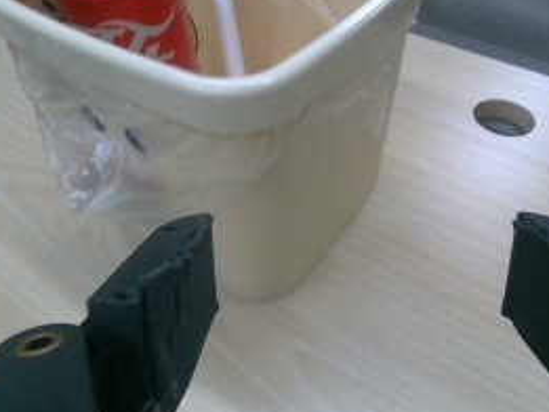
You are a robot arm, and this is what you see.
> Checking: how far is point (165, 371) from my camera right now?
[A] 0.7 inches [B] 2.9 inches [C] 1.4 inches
B
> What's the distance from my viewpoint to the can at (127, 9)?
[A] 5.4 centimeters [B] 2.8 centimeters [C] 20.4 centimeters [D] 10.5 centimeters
C
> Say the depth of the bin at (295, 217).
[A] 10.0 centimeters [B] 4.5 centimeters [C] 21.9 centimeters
C
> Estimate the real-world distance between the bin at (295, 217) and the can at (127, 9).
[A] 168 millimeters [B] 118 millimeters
B
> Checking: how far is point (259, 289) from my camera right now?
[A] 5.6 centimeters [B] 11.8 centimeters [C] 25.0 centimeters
C
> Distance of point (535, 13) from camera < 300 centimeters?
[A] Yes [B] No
A
